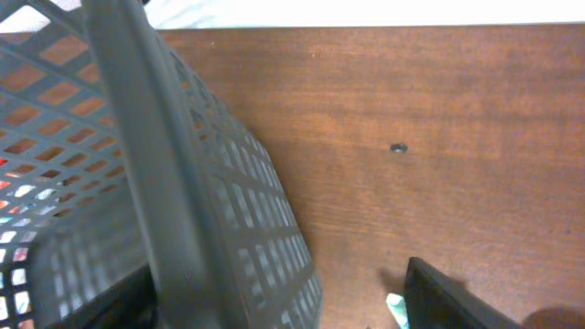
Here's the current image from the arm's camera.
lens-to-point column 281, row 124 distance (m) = 0.366
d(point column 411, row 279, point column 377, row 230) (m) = 0.236
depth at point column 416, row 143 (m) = 0.320
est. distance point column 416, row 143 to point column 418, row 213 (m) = 0.074
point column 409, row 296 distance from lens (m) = 0.091
